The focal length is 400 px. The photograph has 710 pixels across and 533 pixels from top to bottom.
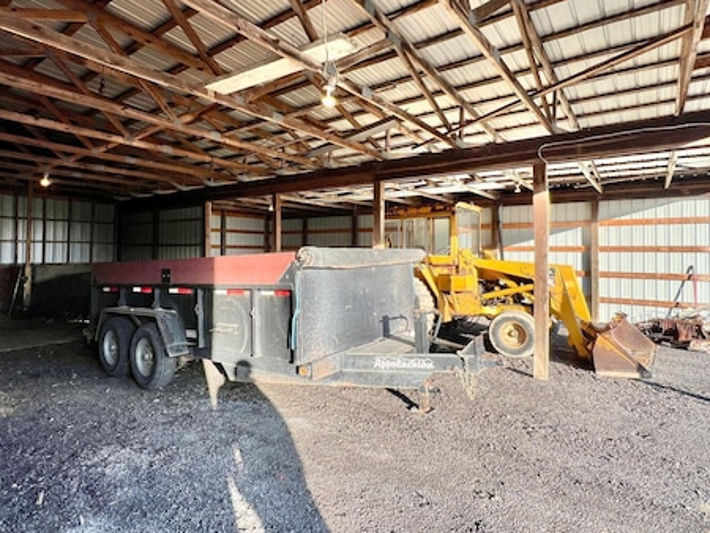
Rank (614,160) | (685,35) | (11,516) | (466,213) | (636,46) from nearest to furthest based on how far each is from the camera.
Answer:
(11,516)
(685,35)
(636,46)
(614,160)
(466,213)

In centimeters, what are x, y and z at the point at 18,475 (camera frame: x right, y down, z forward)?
(-270, 166, 325)

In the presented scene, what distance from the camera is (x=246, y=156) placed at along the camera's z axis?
9537 mm

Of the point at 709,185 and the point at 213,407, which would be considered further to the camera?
the point at 709,185

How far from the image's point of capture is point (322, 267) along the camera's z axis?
12.8 feet

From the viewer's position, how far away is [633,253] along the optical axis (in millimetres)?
10895

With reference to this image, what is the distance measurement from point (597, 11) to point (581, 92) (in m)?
2.06

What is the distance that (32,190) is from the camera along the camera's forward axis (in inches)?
493

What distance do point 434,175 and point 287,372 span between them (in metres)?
5.36

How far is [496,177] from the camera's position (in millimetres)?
10133

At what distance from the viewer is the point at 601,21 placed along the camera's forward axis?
4.07 metres

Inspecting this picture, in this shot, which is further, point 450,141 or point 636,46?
point 450,141

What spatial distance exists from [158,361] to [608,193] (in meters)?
11.4

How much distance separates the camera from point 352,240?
1681cm

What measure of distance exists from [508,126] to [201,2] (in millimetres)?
5998

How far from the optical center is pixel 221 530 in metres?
2.68

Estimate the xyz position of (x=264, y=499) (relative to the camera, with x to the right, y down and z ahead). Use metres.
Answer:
(-0.67, 1.69, 3.03)

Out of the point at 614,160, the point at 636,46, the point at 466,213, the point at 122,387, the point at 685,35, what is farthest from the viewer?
the point at 466,213

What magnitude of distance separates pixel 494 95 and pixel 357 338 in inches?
170

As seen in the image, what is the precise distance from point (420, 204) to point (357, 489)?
40.4 ft

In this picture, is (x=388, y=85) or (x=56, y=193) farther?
(x=56, y=193)

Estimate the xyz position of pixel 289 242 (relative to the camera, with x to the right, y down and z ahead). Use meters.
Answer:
(-3.00, -1.17, 18.18)

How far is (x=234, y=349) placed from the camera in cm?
432
